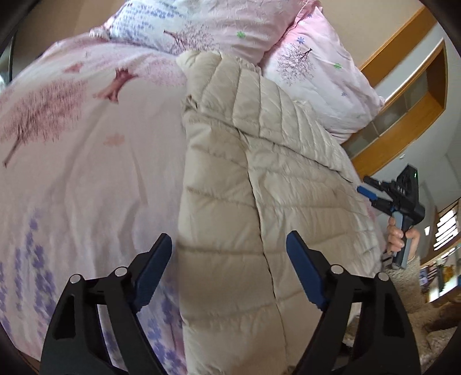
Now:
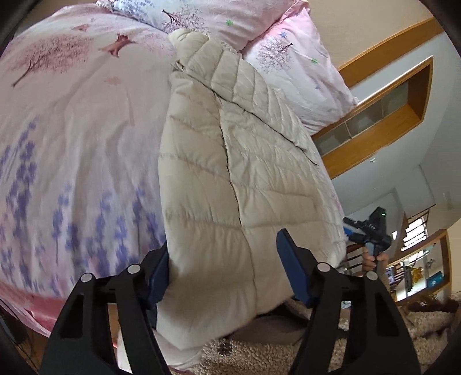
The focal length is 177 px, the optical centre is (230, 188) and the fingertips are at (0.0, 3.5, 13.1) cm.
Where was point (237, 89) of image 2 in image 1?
[263, 119]
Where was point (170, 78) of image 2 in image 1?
[184, 121]
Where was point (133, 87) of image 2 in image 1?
[140, 145]
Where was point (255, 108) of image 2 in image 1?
[286, 139]
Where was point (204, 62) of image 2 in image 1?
[221, 92]
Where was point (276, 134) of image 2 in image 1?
[310, 163]
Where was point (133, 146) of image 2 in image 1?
[150, 235]
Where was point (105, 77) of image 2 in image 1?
[104, 136]
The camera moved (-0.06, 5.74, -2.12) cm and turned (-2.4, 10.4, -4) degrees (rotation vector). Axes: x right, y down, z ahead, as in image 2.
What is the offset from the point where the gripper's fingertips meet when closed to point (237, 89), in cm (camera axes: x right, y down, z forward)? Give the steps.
In image 1: (263, 119)
Lens distortion: too large to triangulate
Depth by eye: about 26.2 cm
Right of the camera: about 1.2 cm
Down from the camera: about -16.5 cm
Offset = (right, down, depth) - fingertips = (1.2, -16.5, 26.2) - (0.0, 3.5, 13.1) = (1.2, -20.0, 13.1) cm
Between the fingers? no
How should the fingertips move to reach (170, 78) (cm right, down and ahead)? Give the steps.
In image 1: (184, 121)
Lens distortion: too large to triangulate
Depth by eye: about 19.0 cm
Right of the camera: about -7.8 cm
Down from the camera: about -14.4 cm
Offset = (right, down, depth) - fingertips = (-7.8, -14.4, 19.0) - (0.0, 3.5, 13.1) = (-7.8, -17.9, 5.9) cm
Between the fingers? no
